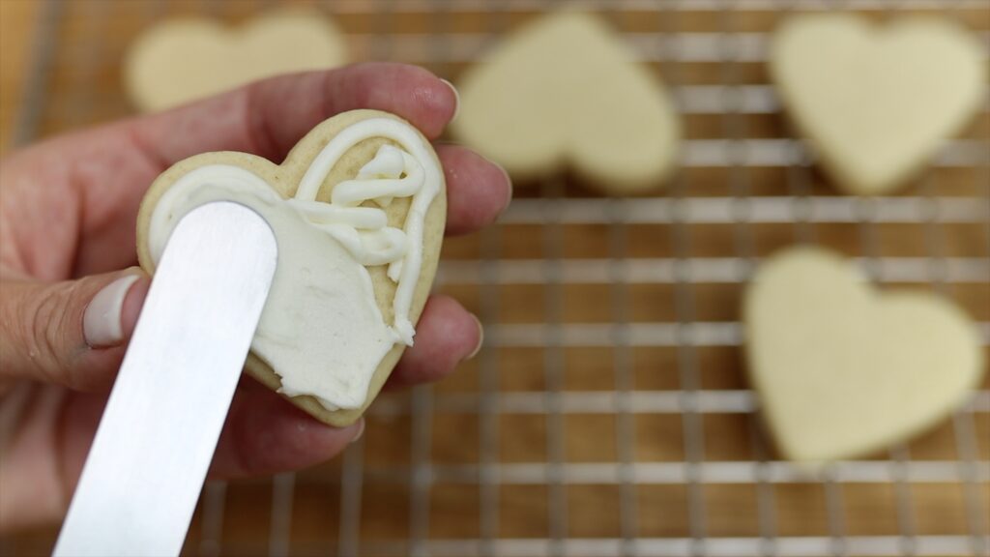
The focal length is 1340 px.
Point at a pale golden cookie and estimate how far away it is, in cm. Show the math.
Position in the image: (313, 262)
Endpoints: (230, 152), (402, 351)
Size in the image = sqrt((402 - 230)^2 + (351 - 152)^2) = 263 px
True size ≈ 4.9 cm
Distance = focal length * true size / size in the image = 1340 * 4.9 / 263 = 25.0 cm
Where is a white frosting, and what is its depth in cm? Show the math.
Position in the image: (323, 271)
Endpoints: (323, 403), (334, 135)
Size in the image = sqrt((334 - 323)^2 + (403 - 135)^2) = 268 px
True size ≈ 5.0 cm
Distance = focal length * true size / size in the image = 1340 * 5.0 / 268 = 25.0 cm
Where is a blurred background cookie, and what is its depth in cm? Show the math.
Position in the image: (569, 106)
Endpoints: (464, 73), (678, 142)
Size in the image = sqrt((678 - 464)^2 + (142 - 73)^2) = 225 px
True size ≈ 6.8 cm
Distance = focal length * true size / size in the image = 1340 * 6.8 / 225 = 40.5 cm
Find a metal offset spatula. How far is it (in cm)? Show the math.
Position in the image: (173, 387)
Endpoints: (108, 556), (242, 205)
Size in the image = sqrt((242 - 108)^2 + (556 - 205)^2) = 376 px
True size ≈ 6.3 cm
Distance = focal length * true size / size in the image = 1340 * 6.3 / 376 = 22.5 cm
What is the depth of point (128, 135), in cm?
33.3
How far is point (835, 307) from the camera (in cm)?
37.6
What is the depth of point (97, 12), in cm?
44.7
